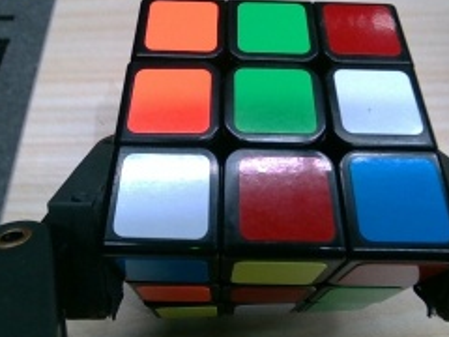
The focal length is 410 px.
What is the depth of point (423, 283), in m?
0.08
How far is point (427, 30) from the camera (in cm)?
17.7
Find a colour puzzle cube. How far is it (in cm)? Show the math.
Location: (277, 216)
Edges: (116, 157), (438, 157)
Apparent size = 438 − 116 = 322 px
Physical size ≈ 5.5 cm
Distance from the camera = focal length × physical size / apparent size = 410 × 5.5 / 322 = 7.0 cm
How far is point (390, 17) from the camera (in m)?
0.09
